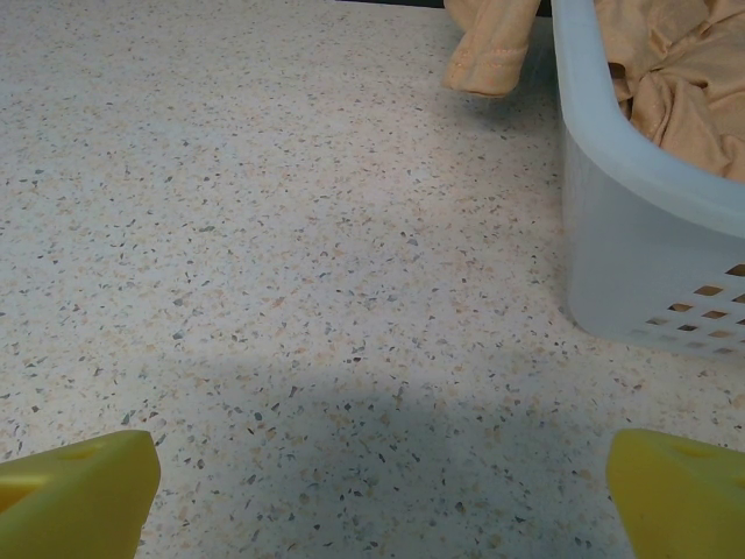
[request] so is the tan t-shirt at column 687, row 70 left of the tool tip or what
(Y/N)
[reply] N
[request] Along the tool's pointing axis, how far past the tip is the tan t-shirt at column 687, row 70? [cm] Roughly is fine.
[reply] 16 centimeters
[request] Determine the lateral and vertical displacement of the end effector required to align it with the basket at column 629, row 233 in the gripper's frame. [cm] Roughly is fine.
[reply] 7 centimeters to the right, 3 centimeters up
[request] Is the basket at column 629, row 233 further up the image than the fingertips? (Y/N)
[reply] Y
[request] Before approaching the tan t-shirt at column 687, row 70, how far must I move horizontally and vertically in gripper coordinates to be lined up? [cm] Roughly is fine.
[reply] 14 centimeters to the right, 7 centimeters up
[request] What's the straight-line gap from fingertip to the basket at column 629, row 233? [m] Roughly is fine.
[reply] 0.09 meters
